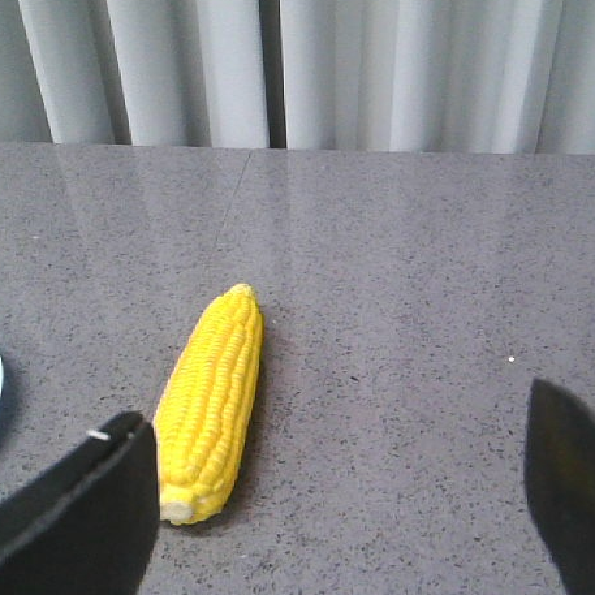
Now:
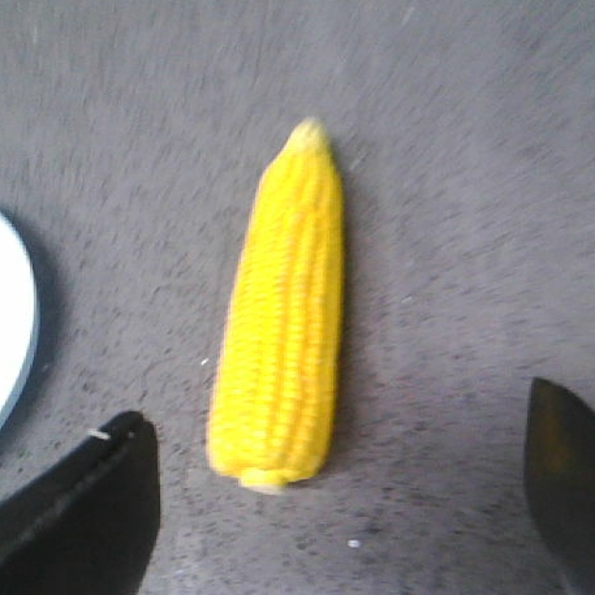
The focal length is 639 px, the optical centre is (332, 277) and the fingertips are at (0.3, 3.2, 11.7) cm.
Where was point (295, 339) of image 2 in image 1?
[217, 394]
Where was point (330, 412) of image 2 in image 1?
[238, 453]
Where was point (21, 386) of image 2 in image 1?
out of view
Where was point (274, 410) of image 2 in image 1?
[194, 436]
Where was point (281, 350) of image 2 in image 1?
[205, 400]
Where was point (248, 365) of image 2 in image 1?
[177, 408]
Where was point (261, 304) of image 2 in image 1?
[192, 373]
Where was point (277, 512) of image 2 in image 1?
[182, 555]
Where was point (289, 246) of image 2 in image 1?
[219, 341]
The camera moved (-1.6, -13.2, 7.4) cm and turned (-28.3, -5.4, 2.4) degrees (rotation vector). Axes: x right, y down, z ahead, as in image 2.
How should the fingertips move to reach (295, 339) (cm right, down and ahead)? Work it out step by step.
Match in image 1: (217, 394)
Lens distortion: small
Without the rotation = (217, 394) rotated by (28.3, 5.4, -2.4) degrees = (275, 74)
Parallax in y = 74 - 339 = -265 px
Pixels from centre = 74 - 277 = -203 px
Depth = (focal length * move down - pixels from centre * move ahead) / parallax = (639 * (-13.2) - (-203) * 7.4) / (-265) = (-8434.8 - (-1502.2)) / (-265) = -6932.6 / (-265) = 26.2 cm
Right of the camera = (x - centre x) * depth / focal length = (295 - 332) * 26.2 / 639 = -1.5 cm
Down from the camera = (y - centre y) * depth / focal length = (339 - 277) * 26.2 / 639 = 2.5 cm
Offset = (right, down, depth) - fingertips = (-1.5, 2.5, 26.2) - (0.3, 3.2, 11.7) = (-1.8, -0.7, 14.5) cm
Between the fingers? no
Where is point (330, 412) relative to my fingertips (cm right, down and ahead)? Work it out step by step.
Match in image 1: (238, 453)
Lens distortion: small
Without the rotation = (238, 453) rotated by (28.3, 5.4, -2.4) degrees = (301, 133)
Parallax in y = 133 - 412 = -279 px
Pixels from centre = 133 - 277 = -144 px
Depth = (focal length * move down - pixels from centre * move ahead) / parallax = (639 * (-13.2) - (-144) * 7.4) / (-279) = (-8434.8 - (-1065.6)) / (-279) = -7369.2 / (-279) = 26.4 cm
Right of the camera = (x - centre x) * depth / focal length = (330 - 332) * 26.4 / 639 = -0.1 cm
Down from the camera = (y - centre y) * depth / focal length = (412 - 277) * 26.4 / 639 = 5.6 cm
Offset = (right, down, depth) - fingertips = (-0.1, 5.6, 26.4) - (0.3, 3.2, 11.7) = (-0.4, 2.4, 14.7) cm
Between the fingers? no
